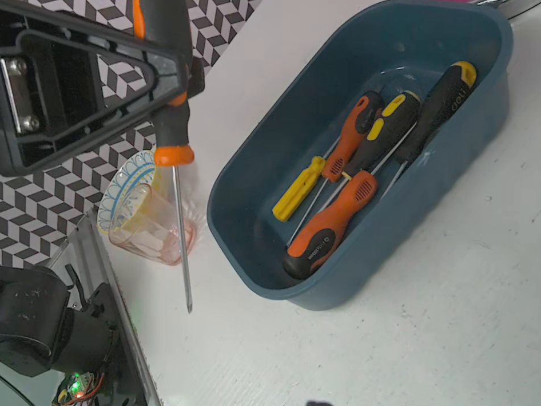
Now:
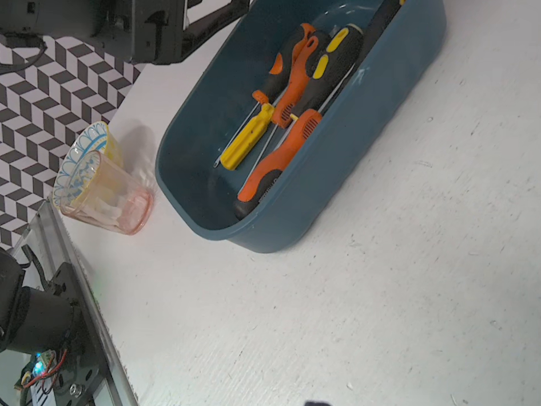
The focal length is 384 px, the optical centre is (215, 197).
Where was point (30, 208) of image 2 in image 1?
[70, 221]
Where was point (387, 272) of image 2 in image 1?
[439, 350]
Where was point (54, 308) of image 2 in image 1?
[93, 330]
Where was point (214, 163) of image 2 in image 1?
[263, 209]
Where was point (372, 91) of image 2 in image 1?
[434, 170]
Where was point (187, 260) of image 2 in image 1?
[229, 303]
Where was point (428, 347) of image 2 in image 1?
out of view
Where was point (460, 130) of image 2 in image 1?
[521, 216]
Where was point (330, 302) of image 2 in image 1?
[378, 371]
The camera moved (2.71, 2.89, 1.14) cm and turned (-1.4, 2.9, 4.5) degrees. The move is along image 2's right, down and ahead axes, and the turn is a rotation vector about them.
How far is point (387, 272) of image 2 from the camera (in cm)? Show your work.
Match in image 1: (439, 350)
Lens distortion: small, but non-square pixels can throw off triangulation
Depth ≈ 23.1 cm
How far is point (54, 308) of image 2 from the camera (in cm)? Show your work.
Match in image 1: (93, 330)
Lens distortion: small, but non-square pixels can throw off triangulation
Depth ≈ 39.4 cm
